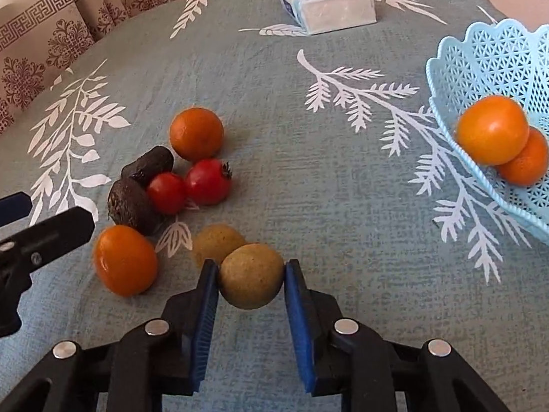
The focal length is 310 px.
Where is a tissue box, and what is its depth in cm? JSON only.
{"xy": [320, 10], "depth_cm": 29.6}
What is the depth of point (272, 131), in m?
0.228
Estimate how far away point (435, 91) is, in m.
0.150
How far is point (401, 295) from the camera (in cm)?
12.7
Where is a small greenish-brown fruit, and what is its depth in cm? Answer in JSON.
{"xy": [250, 274], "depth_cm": 10.9}
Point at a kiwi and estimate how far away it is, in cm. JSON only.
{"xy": [130, 206], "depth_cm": 17.5}
